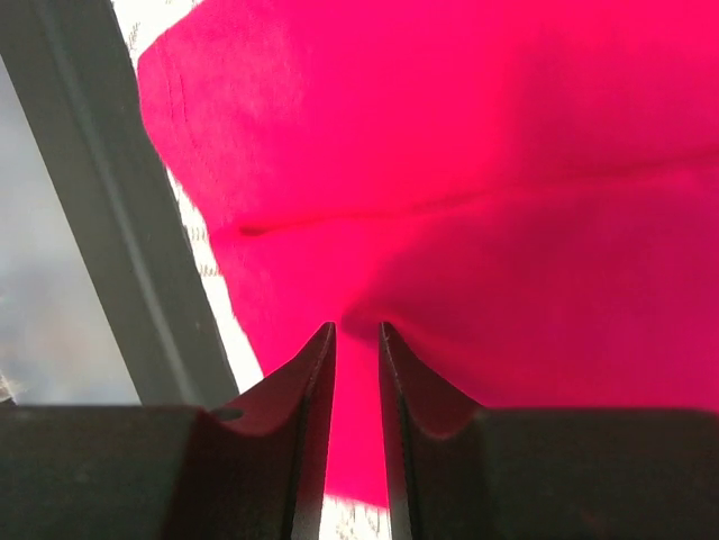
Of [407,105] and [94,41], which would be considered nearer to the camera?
[407,105]

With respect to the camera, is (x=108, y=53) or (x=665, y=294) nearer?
(x=665, y=294)

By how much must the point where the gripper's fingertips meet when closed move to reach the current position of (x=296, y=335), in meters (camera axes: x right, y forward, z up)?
(-0.024, 0.030, -0.005)

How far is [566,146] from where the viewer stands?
0.108 metres

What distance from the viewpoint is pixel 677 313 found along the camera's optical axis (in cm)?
10.6

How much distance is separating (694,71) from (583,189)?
0.031 meters

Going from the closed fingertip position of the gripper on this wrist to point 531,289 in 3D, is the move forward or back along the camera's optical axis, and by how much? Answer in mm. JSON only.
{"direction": "back", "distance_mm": 24}

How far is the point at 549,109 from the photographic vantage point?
10.6cm

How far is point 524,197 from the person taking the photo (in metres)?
0.117

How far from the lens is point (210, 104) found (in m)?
0.166

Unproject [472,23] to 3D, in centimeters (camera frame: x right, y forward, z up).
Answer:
(2.8, 10.8, 6.2)

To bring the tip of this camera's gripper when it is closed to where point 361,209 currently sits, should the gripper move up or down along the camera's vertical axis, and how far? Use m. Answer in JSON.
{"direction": "up", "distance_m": 0.041}

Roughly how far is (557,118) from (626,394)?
76 mm

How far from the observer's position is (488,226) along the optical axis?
0.125 metres

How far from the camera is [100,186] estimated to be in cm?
23.9

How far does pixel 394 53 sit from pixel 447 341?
0.287 feet

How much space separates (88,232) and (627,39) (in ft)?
0.930

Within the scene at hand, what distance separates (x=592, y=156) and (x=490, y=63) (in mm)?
34

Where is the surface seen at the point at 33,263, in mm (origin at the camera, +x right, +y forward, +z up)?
(-256, 342, 9)

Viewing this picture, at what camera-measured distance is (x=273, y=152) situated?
155 millimetres

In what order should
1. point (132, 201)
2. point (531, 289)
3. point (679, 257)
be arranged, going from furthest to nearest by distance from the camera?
point (132, 201)
point (531, 289)
point (679, 257)

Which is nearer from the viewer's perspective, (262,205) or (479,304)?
(479,304)

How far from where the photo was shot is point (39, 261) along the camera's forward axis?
332 millimetres

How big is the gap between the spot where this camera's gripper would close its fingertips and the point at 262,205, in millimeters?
59

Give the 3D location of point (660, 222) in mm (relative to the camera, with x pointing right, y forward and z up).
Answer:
(70, 102, 12)

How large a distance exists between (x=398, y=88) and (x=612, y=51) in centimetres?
5.4

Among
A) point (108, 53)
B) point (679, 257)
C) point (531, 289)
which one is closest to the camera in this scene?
point (679, 257)
